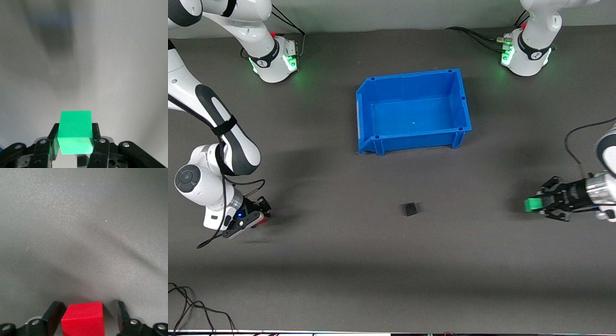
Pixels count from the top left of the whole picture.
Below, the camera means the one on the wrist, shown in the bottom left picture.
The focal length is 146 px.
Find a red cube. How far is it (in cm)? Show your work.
Position in the image: (83, 325)
Endpoints: (62, 328), (104, 325)
Size in the image = √((104 − 62)² + (328 − 325)²) = 42 px
Physical size ≈ 3.5 cm
Depth = focal length × physical size ÷ size in the image = 146 × 3.5 ÷ 42 = 12.2 cm
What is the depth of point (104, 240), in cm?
15.5
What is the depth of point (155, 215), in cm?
15.5
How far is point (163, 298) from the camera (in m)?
0.156
